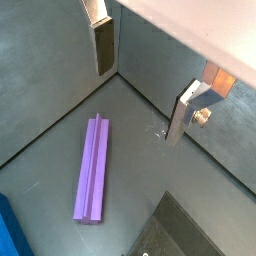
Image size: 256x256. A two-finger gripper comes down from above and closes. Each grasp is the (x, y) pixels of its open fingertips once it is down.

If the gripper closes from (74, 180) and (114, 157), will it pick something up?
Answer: Yes

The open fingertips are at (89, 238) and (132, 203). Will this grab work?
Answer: No

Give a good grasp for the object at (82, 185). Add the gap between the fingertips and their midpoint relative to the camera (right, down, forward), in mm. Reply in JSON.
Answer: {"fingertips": [[78, 167], [112, 168]], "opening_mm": 65, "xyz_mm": [-57, 55, 296]}

